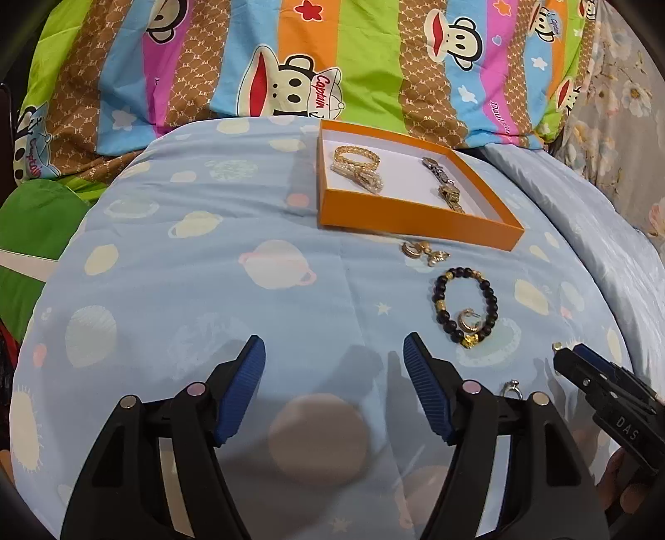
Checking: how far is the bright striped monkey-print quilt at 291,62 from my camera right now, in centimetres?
37.3 centimetres
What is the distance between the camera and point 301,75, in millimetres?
395 millimetres
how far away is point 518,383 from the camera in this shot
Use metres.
0.127 metres
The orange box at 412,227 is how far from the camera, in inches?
7.8 inches
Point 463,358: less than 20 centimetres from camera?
yes
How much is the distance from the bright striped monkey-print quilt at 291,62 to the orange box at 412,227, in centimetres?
43.3 centimetres
